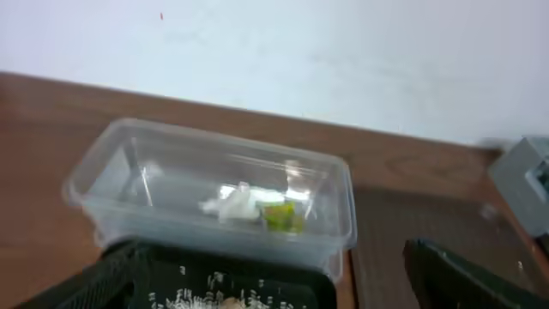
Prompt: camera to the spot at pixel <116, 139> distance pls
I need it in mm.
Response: 360 millimetres

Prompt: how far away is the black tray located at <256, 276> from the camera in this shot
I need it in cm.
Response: 35.0 centimetres

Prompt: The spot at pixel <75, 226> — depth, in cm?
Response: 36.2 centimetres

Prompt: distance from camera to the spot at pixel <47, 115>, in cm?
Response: 49.3 centimetres

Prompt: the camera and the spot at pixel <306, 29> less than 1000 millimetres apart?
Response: yep

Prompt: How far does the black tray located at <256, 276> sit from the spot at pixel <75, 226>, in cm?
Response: 24.6 centimetres

